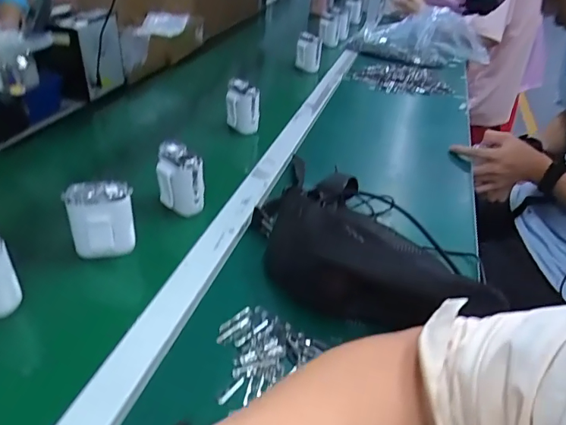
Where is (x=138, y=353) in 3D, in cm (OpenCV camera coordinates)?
(-13.8, 13.4, 44.2)

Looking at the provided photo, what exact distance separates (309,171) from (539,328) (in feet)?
2.558

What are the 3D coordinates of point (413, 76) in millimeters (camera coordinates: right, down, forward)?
(314, -327, 1117)

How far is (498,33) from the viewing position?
1397mm

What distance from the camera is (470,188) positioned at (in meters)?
0.796

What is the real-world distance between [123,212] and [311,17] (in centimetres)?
146.8

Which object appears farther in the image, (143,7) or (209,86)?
(209,86)

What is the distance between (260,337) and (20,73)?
2.163 feet

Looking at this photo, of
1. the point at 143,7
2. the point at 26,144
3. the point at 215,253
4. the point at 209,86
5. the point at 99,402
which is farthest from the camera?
the point at 209,86

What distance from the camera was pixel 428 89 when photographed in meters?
1.108

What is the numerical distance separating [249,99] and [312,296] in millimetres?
433

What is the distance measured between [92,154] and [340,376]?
790 millimetres

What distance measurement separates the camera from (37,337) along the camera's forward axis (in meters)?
0.545

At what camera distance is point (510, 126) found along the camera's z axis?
75.21 inches

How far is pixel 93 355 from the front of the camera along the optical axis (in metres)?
0.603

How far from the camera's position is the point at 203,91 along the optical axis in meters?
1.408

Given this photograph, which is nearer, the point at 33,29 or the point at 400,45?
the point at 33,29

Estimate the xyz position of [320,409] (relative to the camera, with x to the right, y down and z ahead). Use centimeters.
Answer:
(2.4, 12.4, 29.3)

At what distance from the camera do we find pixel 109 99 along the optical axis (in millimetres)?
991

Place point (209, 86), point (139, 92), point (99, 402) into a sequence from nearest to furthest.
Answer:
point (99, 402) → point (139, 92) → point (209, 86)

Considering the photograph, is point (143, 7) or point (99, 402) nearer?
point (99, 402)

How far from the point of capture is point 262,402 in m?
0.292

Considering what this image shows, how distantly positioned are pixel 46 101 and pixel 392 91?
0.742 metres
